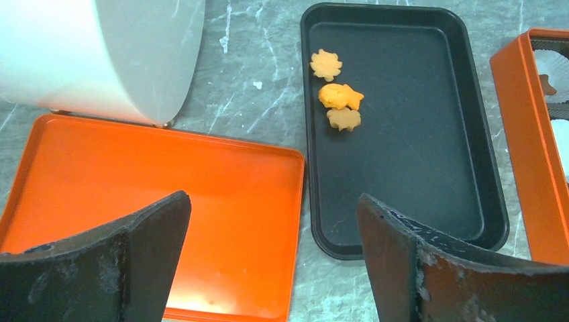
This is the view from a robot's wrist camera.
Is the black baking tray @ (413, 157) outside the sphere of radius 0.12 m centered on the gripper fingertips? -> yes
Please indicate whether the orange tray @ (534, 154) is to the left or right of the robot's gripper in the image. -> right
